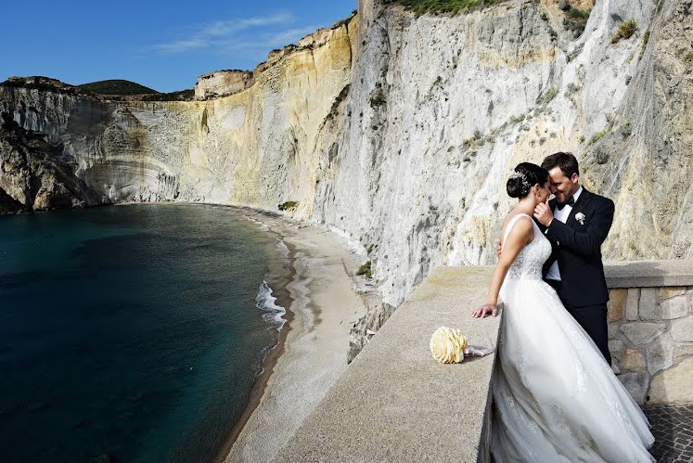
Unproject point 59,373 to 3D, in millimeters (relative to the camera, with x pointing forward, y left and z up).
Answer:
(17544, 10186, -5039)

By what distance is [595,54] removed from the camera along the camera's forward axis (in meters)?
13.0

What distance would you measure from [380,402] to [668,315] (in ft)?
9.91

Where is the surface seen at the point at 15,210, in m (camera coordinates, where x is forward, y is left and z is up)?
(71.45, 48.22, 3.16)

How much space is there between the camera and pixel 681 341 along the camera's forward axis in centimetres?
401

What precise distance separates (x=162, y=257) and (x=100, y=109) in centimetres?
4906

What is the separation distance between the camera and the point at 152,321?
22.5m

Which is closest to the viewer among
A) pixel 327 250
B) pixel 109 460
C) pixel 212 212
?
pixel 109 460

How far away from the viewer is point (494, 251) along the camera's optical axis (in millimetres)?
13597

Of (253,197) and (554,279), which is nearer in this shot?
(554,279)

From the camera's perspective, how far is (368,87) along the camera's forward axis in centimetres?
3479

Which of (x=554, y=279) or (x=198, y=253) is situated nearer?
(x=554, y=279)

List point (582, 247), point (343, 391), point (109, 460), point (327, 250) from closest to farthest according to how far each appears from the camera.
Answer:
point (343, 391)
point (582, 247)
point (109, 460)
point (327, 250)

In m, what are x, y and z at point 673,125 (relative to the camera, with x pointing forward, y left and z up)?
(7.25, -5.10, 1.65)

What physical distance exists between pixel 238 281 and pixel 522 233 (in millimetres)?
26615

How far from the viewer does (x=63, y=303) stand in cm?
2635

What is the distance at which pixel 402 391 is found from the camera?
2.50 m

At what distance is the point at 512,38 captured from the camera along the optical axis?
18.6m

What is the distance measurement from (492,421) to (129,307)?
986 inches

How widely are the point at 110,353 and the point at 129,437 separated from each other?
6.83 meters

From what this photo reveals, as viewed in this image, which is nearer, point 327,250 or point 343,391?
point 343,391

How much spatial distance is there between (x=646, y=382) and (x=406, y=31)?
28.8 m

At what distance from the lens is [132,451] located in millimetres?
12582
